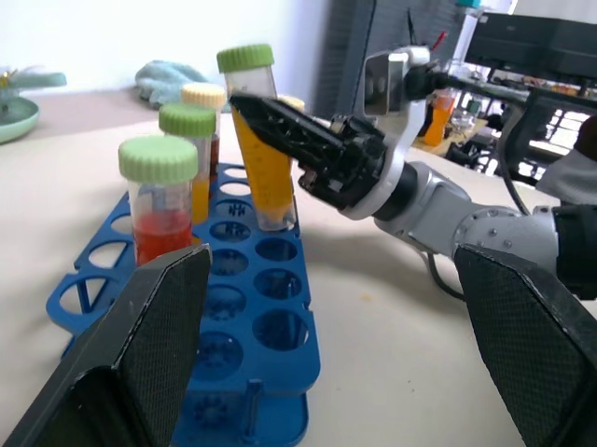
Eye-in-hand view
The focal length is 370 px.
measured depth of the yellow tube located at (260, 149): 23 cm
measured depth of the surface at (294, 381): 15 cm
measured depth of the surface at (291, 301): 20 cm
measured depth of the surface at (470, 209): 26 cm
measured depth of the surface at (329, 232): 35 cm
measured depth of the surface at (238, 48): 21 cm
